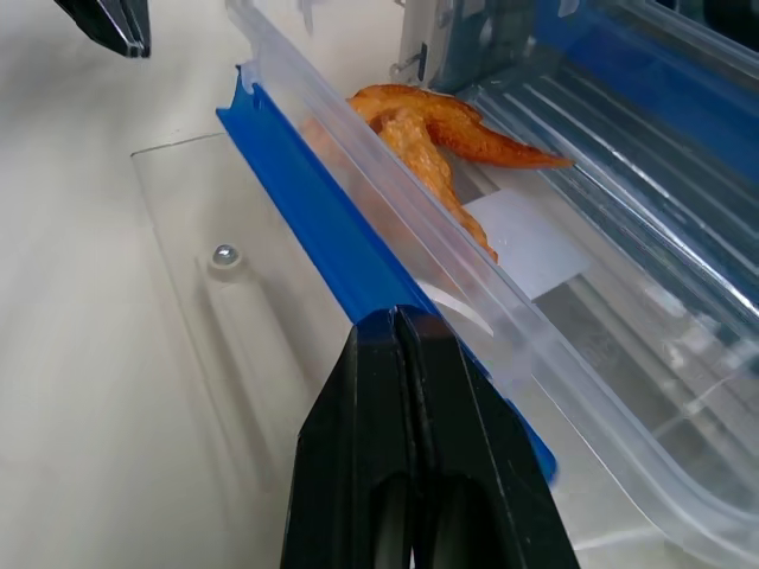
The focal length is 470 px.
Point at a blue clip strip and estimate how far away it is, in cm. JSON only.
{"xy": [308, 221], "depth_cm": 13.1}
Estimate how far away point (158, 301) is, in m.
0.188
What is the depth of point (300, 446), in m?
0.063
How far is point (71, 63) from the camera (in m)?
0.290
